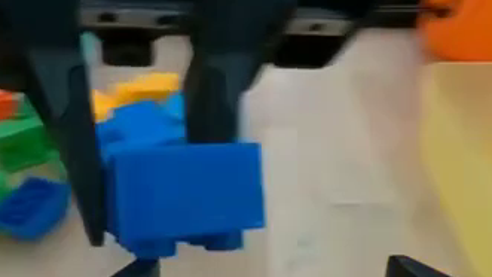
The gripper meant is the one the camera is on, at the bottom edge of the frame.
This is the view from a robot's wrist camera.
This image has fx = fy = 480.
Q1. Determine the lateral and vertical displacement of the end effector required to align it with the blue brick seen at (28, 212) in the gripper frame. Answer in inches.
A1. Left: 5.6 in and down: 2.6 in.

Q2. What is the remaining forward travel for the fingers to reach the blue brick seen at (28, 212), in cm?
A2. 19.4 cm.

